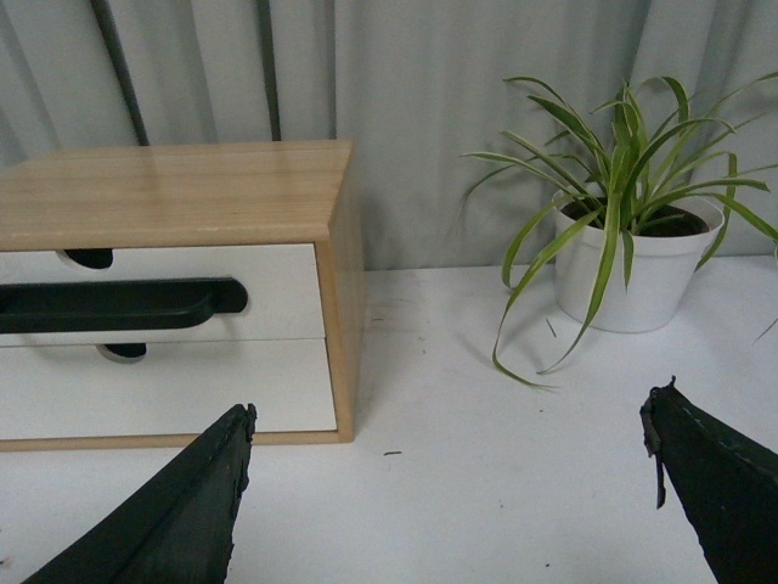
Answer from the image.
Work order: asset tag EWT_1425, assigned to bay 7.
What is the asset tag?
EWT_1425
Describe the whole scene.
A wooden box with two white drawer fronts and a black handle sits on the left of a white surface, and a leafy green plant in a white pot stands on the right. Grey curtains hang behind them. Two dark gripper fingers reach in from the bottom corners.
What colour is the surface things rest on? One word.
White
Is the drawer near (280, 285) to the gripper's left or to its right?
left
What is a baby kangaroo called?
A joey
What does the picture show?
It shows a small wooden drawer unit and a potted plant on a white surface in front of grey curtains, with dark gripper fingers in the foreground.
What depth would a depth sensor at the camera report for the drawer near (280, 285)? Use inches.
14
